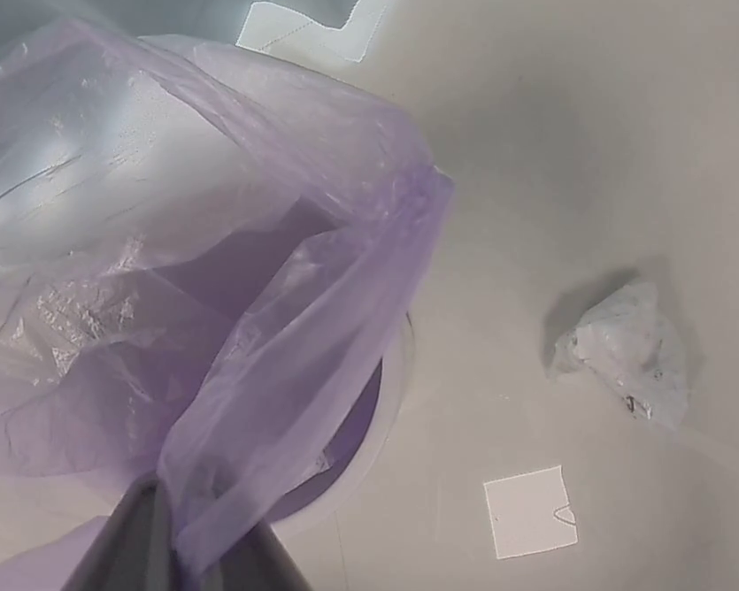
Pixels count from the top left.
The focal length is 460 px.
Q: I'd like to know the distance between pixel x=458, y=217 and pixel x=487, y=217. I need it in cm.
A: 2.9
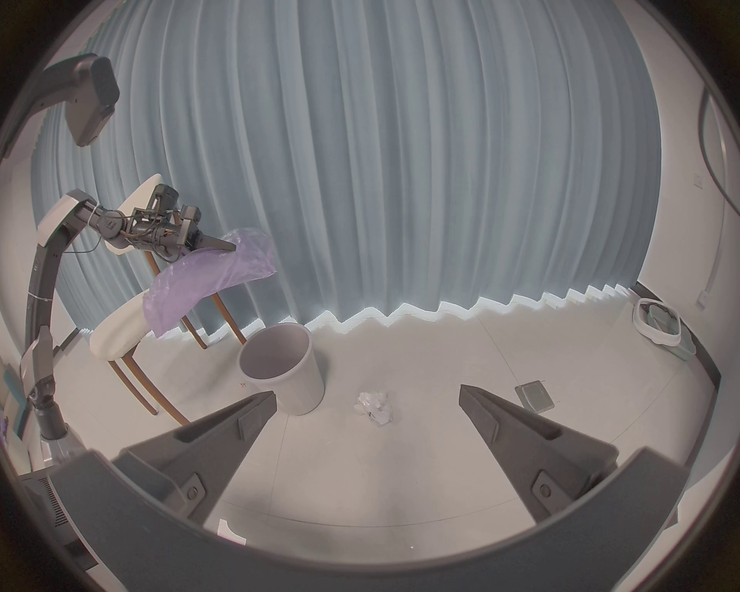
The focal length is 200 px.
Q: I'd like to know the distance between pixel x=457, y=444 and pixel x=276, y=308. I need it in cm.
A: 93.5
